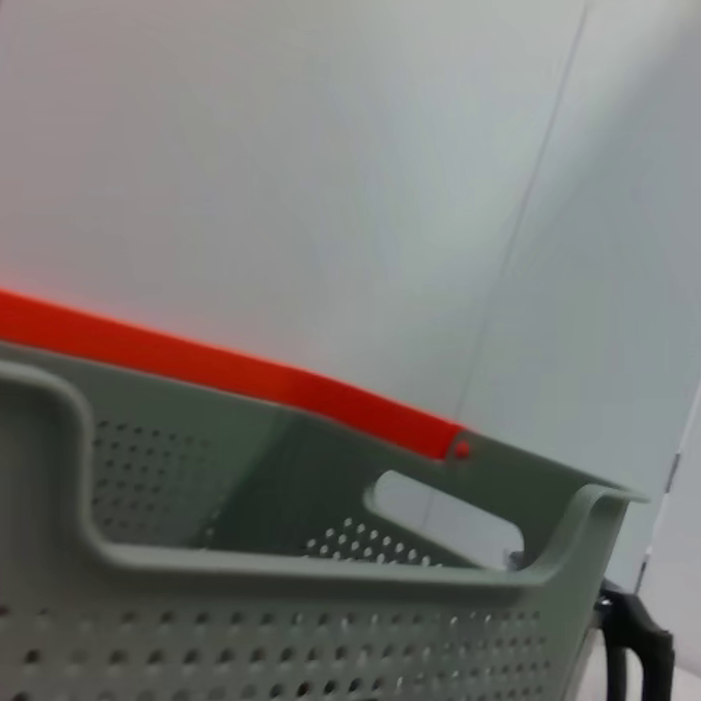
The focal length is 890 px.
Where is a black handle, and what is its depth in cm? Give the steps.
Location: (630, 628)
Opposite edges: (606, 646), (671, 638)
Size in pixels = sqrt((671 - 606)**2 + (646 - 638)**2) = 65 px
Real size ~ 4.1 cm
Depth = focal length * real size / size in pixels = 890 * 4.1 / 65 = 56.1 cm
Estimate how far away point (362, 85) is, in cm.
54.3
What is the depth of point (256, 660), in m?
0.244
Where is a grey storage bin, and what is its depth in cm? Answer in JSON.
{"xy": [101, 584], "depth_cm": 20.6}
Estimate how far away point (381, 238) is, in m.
0.585
